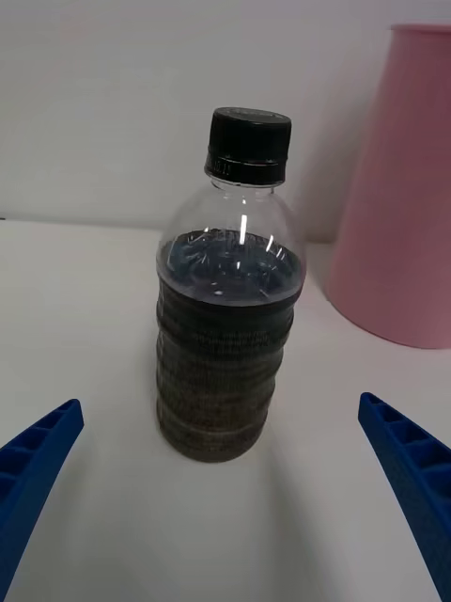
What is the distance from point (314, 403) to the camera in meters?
0.258

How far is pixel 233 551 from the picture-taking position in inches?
6.77

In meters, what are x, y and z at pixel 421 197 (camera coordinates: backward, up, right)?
(-0.257, 0.074, 0.139)

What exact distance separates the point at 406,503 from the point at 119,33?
418 millimetres

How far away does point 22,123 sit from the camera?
0.385 m

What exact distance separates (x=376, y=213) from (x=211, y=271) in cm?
19.9

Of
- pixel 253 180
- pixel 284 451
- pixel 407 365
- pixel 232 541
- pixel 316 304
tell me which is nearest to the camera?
pixel 253 180

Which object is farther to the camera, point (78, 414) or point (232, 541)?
point (232, 541)

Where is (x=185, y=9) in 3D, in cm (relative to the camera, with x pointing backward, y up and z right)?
(-33.1, 26.5, -3.5)

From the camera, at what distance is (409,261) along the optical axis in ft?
0.928

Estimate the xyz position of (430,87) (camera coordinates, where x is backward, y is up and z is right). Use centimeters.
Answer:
(-22.8, 13.4, 12.9)

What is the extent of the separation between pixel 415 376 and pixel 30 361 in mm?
293

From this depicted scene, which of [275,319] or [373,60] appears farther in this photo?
[373,60]

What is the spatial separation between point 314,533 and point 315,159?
0.359 meters

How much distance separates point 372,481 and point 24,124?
450 millimetres

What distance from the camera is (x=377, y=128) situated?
27.7 centimetres

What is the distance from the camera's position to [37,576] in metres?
0.156

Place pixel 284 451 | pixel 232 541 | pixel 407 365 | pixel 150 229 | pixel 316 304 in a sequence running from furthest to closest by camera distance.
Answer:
pixel 150 229
pixel 316 304
pixel 407 365
pixel 284 451
pixel 232 541

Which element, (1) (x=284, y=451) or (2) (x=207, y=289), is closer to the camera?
(2) (x=207, y=289)

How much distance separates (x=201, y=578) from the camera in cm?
16.1

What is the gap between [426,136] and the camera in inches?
9.45

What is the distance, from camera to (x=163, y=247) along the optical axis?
0.162 m

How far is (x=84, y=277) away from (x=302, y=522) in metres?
0.283
